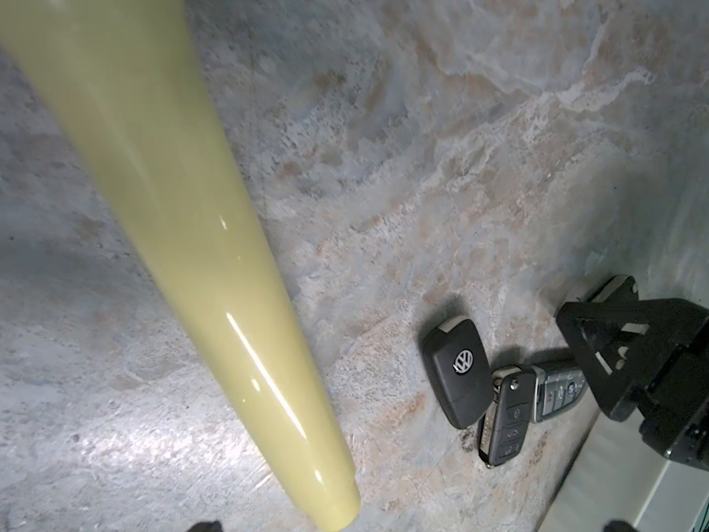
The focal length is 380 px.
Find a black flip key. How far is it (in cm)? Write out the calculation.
Pixel: (507, 417)
Endpoints: (496, 465), (519, 366)
Apparent span = sqrt((519 - 496)^2 + (465 - 366)^2) = 102 px
Physical span: about 6.4 cm
Depth = focal length * physical span / apparent span = 380 * 6.4 / 102 = 23.8 cm
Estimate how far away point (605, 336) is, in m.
0.25
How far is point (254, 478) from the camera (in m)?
0.17
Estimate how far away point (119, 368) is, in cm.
13.1
